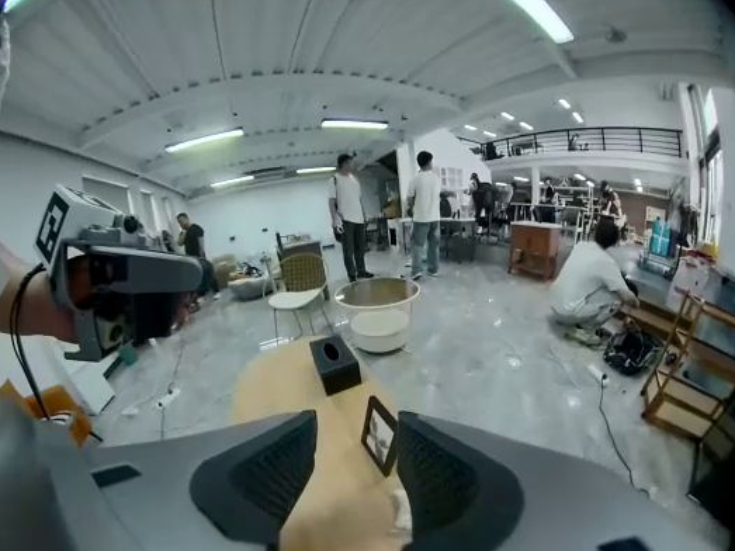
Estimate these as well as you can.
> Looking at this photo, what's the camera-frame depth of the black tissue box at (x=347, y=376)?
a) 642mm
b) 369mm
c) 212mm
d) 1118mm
a) 642mm
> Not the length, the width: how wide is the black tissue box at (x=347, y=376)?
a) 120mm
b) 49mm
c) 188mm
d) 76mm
a) 120mm
